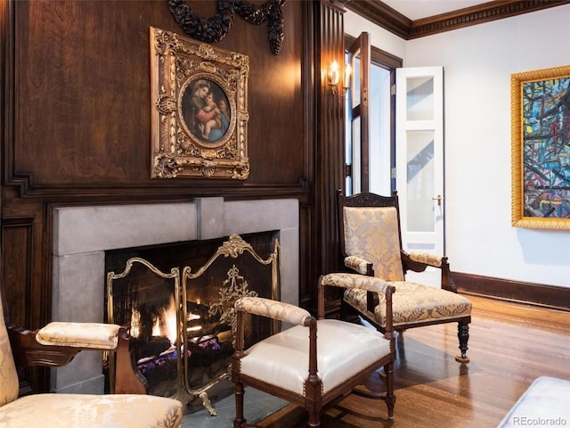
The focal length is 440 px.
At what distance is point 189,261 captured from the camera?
2.36m

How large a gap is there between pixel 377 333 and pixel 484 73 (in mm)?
3389

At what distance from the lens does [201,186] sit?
245 centimetres

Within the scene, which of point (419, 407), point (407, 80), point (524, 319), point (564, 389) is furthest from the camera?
point (407, 80)

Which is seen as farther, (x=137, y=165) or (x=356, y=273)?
(x=356, y=273)

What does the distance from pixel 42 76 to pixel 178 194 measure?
817 millimetres

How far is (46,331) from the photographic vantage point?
144 cm

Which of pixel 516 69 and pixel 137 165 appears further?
pixel 516 69

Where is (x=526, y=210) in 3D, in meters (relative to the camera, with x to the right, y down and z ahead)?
(2.29, -0.03, 4.20)

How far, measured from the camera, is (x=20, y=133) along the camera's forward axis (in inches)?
69.3

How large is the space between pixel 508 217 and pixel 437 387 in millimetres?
2454

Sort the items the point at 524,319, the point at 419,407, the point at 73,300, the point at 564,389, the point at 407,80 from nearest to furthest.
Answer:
the point at 564,389 < the point at 73,300 < the point at 419,407 < the point at 524,319 < the point at 407,80

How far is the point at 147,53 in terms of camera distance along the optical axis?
7.15 ft

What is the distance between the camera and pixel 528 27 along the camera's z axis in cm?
416

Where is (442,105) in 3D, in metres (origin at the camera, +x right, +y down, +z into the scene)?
(1.60, -1.10, 4.52)

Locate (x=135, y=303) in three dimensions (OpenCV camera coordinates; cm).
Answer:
(-71, 43, 212)

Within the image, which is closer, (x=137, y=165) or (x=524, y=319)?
(x=137, y=165)

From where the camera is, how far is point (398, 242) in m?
3.25

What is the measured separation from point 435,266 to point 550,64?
2.44 metres

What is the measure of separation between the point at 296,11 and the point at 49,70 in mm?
1811

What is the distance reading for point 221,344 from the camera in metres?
2.51

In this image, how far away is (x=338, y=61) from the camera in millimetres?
3318

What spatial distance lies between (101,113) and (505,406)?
2432 millimetres
